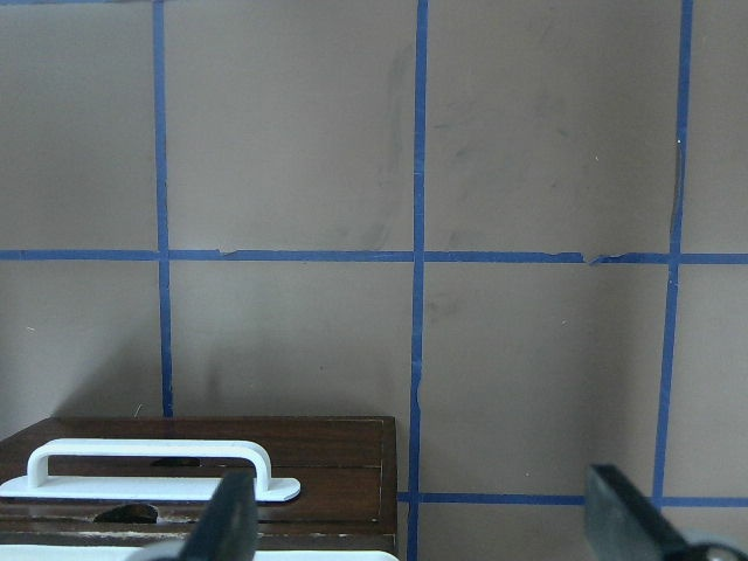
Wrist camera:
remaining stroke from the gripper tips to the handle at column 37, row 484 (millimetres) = 209
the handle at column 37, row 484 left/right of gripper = left
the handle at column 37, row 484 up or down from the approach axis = down
